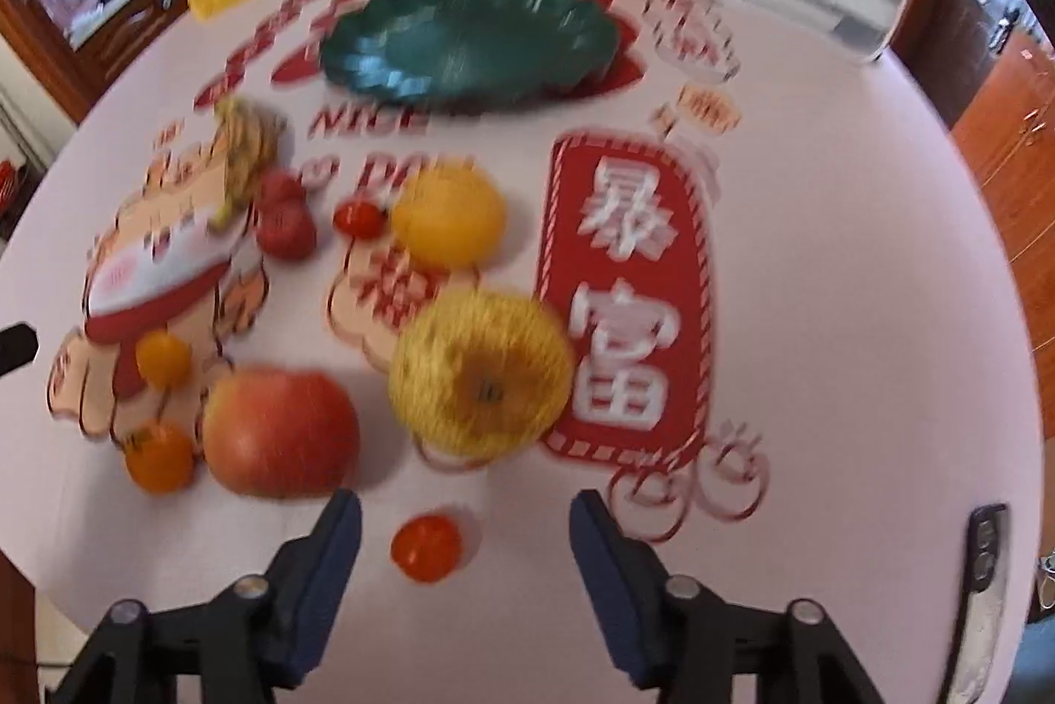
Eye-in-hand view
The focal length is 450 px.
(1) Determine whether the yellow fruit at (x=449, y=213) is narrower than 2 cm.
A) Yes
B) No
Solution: B
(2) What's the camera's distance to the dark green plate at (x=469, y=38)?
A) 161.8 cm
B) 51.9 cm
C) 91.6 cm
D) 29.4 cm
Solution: D
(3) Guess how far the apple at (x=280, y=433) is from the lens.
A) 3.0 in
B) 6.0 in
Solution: B
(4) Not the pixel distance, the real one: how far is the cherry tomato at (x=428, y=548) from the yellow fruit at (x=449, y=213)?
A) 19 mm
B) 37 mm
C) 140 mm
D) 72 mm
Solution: C
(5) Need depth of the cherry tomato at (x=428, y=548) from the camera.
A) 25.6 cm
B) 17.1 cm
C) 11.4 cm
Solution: B
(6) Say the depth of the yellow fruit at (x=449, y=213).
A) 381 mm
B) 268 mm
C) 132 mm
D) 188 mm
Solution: D
